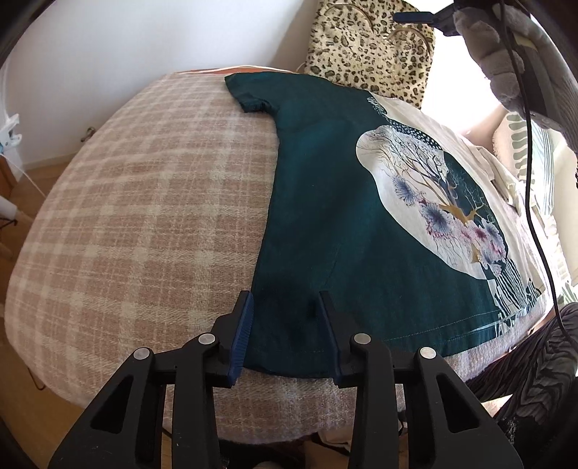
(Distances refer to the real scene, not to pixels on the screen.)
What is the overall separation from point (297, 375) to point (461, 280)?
0.17 meters

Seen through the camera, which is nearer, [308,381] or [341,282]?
[308,381]

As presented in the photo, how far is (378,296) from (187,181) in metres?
0.17

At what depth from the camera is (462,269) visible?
16.2 cm

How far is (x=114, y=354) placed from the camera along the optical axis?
0.294ft

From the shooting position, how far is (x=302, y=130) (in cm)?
22.7

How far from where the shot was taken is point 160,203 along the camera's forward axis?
0.506 ft

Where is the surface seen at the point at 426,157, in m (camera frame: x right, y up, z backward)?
(0.220, 0.128, -0.277)

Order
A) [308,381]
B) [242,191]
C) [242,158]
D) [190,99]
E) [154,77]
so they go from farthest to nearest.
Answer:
[154,77] → [190,99] → [242,158] → [242,191] → [308,381]

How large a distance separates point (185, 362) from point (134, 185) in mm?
166

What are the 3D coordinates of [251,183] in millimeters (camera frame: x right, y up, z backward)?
(-27, 46, -178)

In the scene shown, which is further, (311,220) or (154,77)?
(154,77)

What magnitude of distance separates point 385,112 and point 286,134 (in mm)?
287

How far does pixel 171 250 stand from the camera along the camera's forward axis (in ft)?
0.44

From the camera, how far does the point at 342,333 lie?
8.0 centimetres

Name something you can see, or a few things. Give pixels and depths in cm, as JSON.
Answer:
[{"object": "pink-and-cream checked blanket", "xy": [144, 201], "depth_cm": 15.3}]

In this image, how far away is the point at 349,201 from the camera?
0.18 metres

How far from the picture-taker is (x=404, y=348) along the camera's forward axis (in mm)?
117
